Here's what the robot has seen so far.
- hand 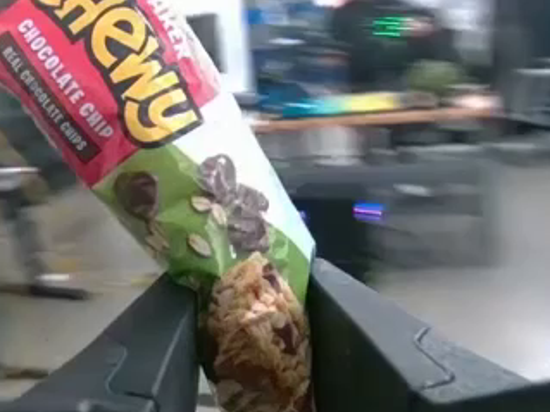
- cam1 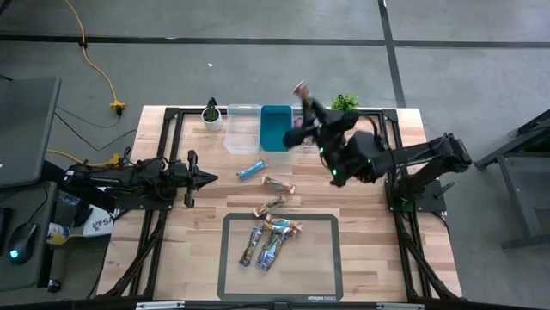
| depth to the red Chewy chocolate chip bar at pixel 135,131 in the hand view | 8 centimeters |
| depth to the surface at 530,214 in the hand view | 351 centimeters |
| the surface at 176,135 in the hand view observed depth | 9 centimeters |
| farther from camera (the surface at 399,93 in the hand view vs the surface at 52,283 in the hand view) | the surface at 52,283 in the hand view |
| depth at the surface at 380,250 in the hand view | 315 centimeters |
